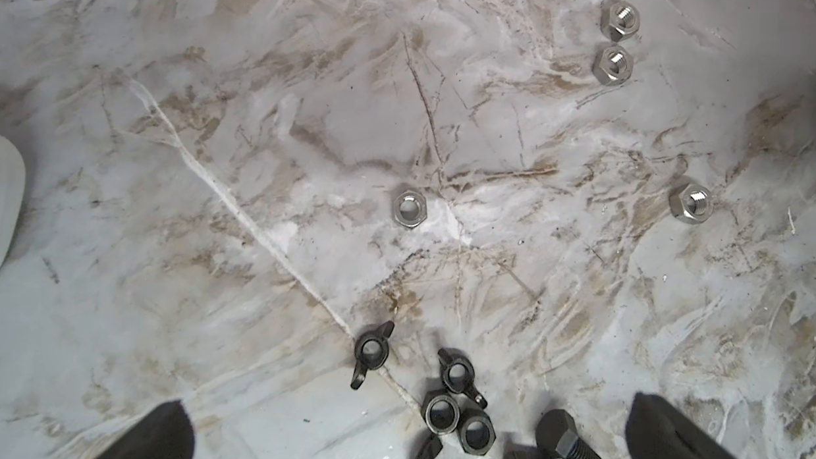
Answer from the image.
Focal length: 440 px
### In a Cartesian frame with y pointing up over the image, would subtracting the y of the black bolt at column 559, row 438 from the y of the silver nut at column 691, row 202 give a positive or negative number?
positive

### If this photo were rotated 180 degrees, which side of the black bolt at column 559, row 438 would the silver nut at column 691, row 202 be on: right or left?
left

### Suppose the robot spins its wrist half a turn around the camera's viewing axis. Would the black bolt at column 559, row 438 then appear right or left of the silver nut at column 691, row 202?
right

